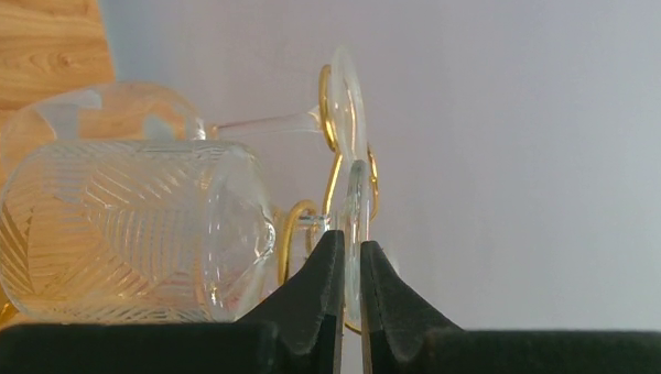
<question>the depth at the point at x=495, y=138? Roughly is fine.</question>
<answer>62cm</answer>
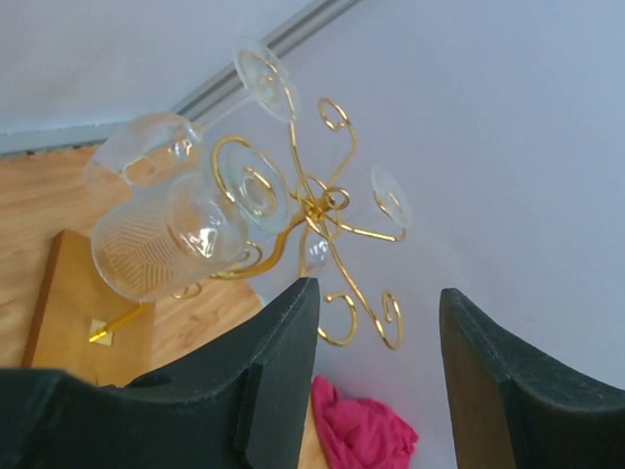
<question>the depth at the point at x=506, y=196? Roughly is fine.</question>
<answer>67cm</answer>
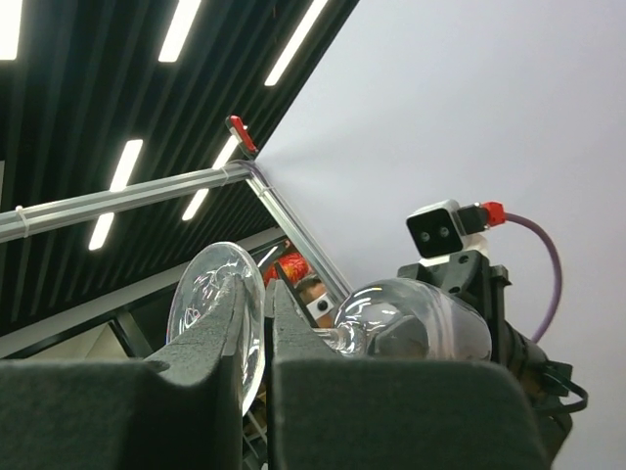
<question>the depth at the point at x=494, y=305? Roughly is fine.</question>
<answer>31cm</answer>
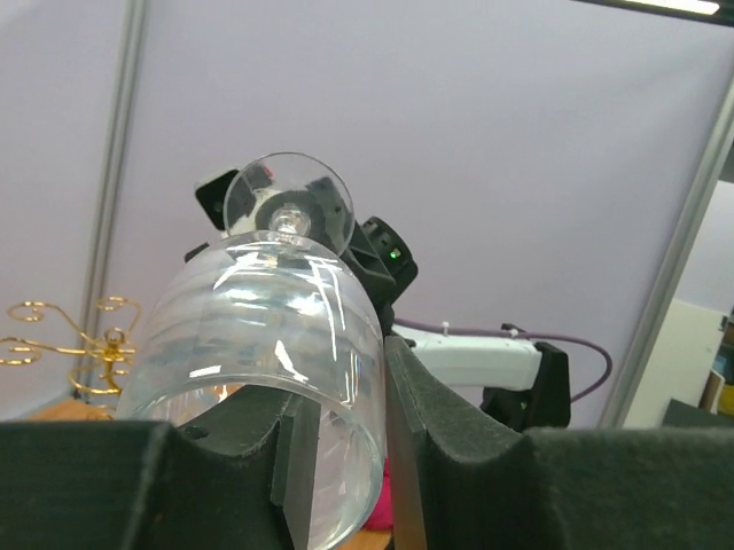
<question>the depth at the point at x=69, y=37? Roughly is fine.</question>
<answer>81cm</answer>
